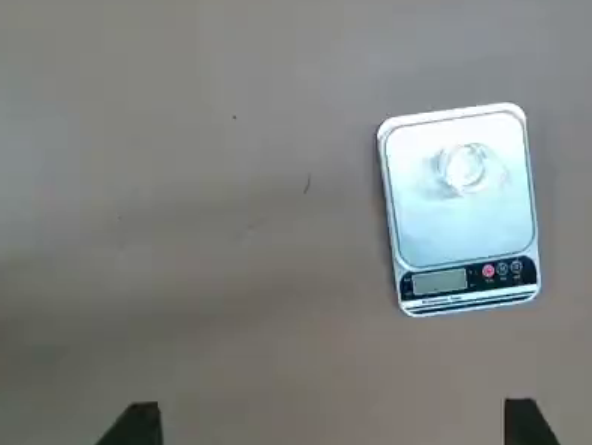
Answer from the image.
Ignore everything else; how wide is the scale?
About 5.7 inches.
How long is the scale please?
I'd say 8.1 inches.
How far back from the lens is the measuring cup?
Close to 22.0 inches.
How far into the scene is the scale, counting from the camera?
It's 22.5 inches away.
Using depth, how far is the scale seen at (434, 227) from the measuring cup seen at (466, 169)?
Straight line: 2.6 inches.
